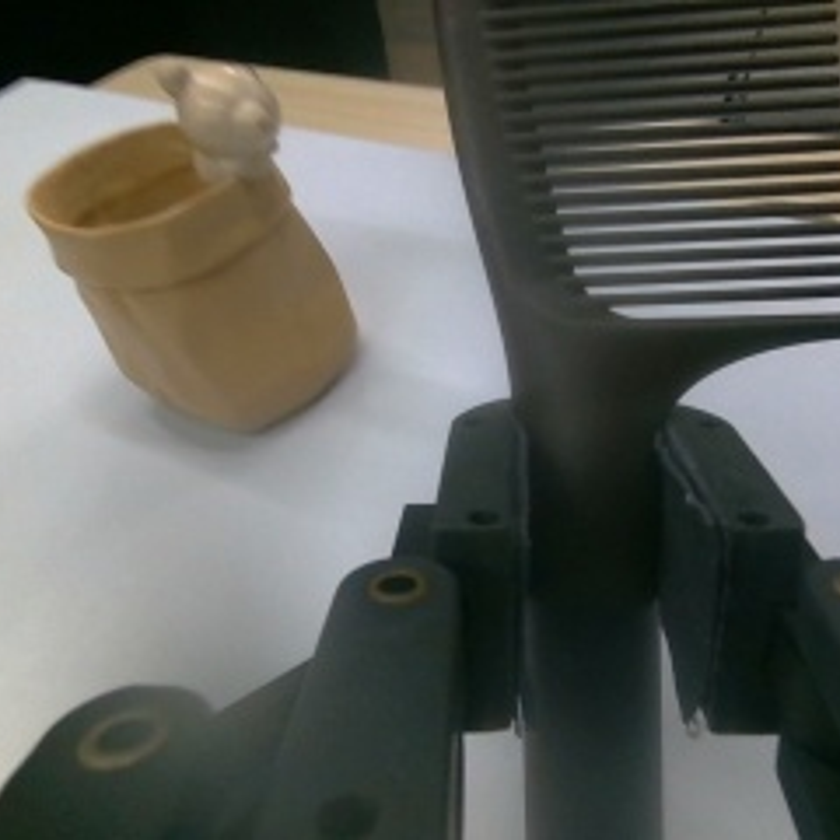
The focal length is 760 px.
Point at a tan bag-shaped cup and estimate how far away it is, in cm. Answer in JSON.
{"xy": [190, 253], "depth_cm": 20.7}
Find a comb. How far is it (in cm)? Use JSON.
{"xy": [649, 113], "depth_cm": 8.0}
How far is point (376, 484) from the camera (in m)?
0.226
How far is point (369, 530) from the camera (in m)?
0.214
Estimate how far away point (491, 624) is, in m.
0.075
